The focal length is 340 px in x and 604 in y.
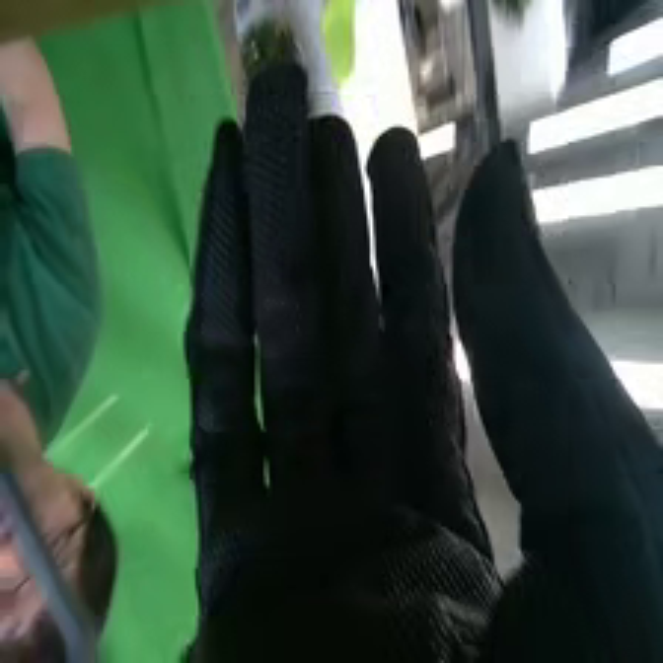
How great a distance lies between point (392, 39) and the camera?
2.426 m

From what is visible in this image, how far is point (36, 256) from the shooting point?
60.8 centimetres

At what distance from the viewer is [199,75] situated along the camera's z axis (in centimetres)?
119.6

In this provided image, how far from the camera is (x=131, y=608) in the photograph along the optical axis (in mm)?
1151

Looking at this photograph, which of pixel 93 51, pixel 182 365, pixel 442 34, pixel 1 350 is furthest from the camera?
pixel 442 34

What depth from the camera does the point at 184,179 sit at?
114.9 cm

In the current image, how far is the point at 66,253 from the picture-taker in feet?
2.098

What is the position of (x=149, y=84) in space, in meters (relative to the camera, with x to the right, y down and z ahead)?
(-0.597, -0.445, 1.070)

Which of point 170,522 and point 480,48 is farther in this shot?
point 480,48

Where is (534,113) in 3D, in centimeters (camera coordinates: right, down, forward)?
(202.2, -122.9, 336.0)

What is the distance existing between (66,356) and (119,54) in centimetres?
63.0

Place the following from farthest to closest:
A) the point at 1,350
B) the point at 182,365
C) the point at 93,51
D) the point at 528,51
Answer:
the point at 528,51 → the point at 182,365 → the point at 93,51 → the point at 1,350

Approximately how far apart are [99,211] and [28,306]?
46.9 centimetres

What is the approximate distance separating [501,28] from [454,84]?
0.753 meters

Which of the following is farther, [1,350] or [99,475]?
[99,475]

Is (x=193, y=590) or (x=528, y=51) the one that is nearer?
(x=193, y=590)

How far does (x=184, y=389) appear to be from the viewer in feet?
4.005

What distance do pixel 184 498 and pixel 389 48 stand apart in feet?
6.931

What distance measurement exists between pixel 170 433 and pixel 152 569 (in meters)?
0.281

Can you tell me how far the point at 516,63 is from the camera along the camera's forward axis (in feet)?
10.933

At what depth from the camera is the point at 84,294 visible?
0.670 meters

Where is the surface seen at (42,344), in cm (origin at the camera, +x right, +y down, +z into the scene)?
(-54.3, 1.6, 61.7)

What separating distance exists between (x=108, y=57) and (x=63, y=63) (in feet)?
0.362
